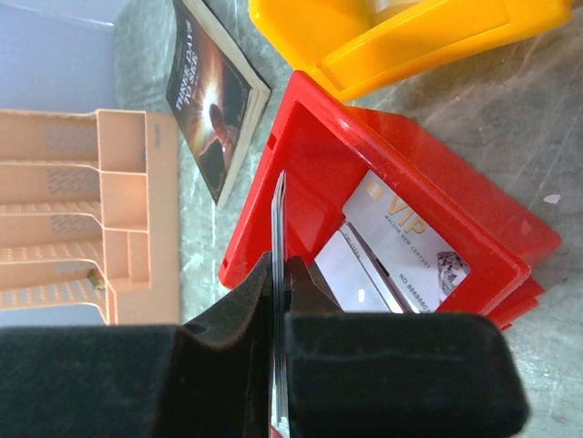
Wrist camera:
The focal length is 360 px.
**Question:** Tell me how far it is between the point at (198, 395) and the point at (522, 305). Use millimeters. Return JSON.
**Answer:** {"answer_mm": 146}

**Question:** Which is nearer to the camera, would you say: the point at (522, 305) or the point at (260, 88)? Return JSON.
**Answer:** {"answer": "point at (522, 305)"}

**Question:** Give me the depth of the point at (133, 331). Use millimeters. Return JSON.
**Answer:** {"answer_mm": 34}

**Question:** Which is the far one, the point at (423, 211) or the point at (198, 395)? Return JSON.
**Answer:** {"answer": "point at (423, 211)"}

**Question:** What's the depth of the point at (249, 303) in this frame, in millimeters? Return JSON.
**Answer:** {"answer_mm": 92}

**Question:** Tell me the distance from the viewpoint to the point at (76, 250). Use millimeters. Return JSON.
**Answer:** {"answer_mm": 643}

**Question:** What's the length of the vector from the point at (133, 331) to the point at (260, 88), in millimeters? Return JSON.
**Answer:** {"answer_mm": 293}

